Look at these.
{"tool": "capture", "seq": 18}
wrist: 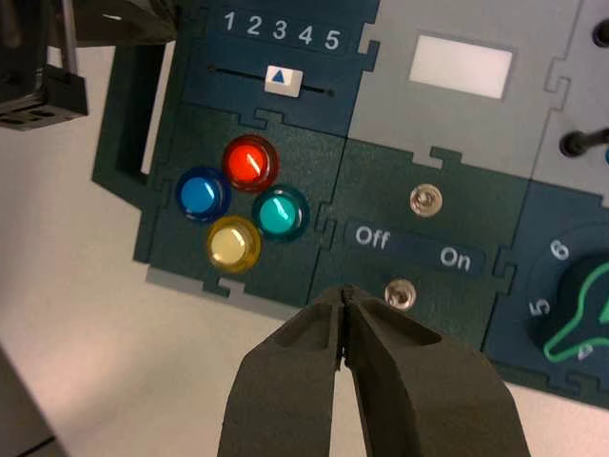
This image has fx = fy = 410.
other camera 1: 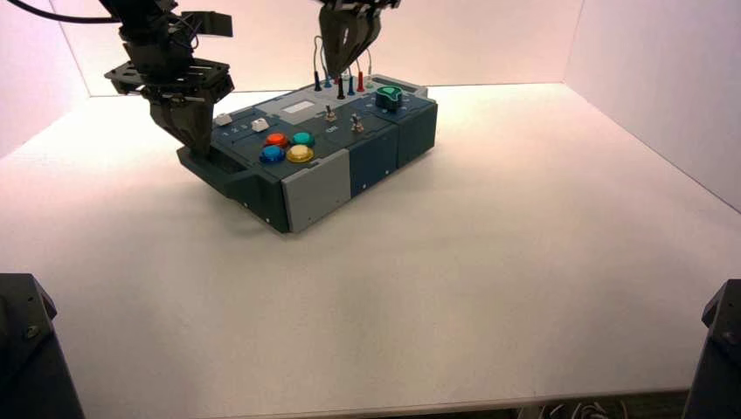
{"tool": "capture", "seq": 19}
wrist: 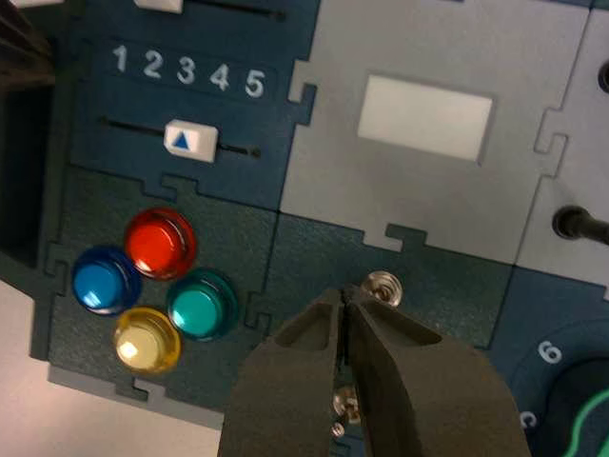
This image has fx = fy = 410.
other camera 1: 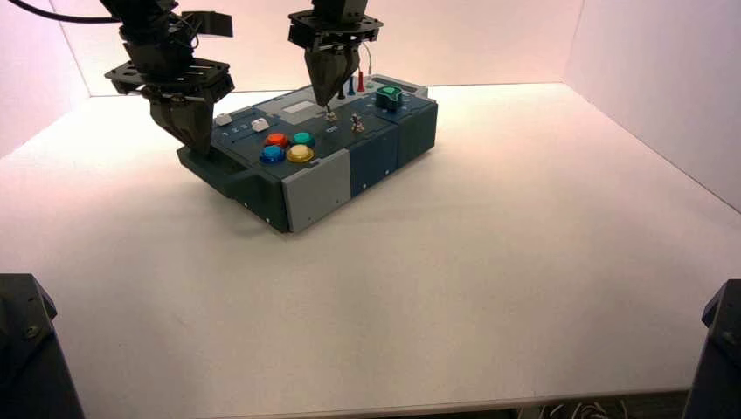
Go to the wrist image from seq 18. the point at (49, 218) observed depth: 0.36 metres.
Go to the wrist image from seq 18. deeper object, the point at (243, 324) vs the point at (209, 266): The point at (243, 324).
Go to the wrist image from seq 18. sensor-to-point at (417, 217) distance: 0.22 metres.
